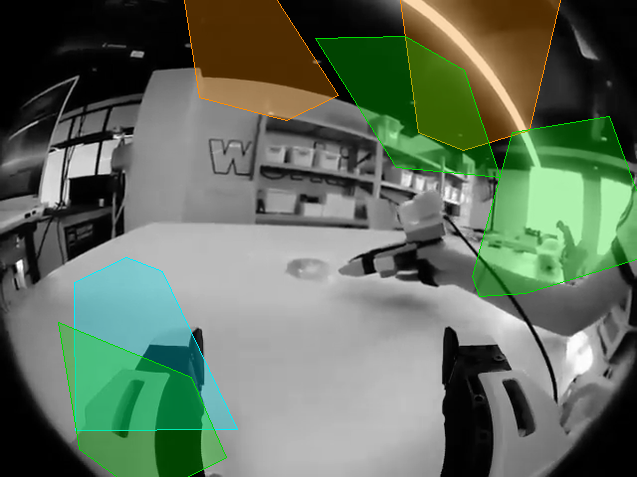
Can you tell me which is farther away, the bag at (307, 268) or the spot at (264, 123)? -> The farther one is the spot at (264, 123).
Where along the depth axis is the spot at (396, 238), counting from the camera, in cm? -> It's 113 centimeters away.
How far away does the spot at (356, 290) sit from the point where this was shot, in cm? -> It's roughly 38 centimeters from the lens.
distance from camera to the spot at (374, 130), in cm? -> About 279 centimeters.
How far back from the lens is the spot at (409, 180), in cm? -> Roughly 293 centimeters from the viewpoint.
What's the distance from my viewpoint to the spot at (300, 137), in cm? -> I'd estimate 274 centimeters.
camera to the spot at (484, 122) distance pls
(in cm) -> It's roughly 271 centimeters from the lens.
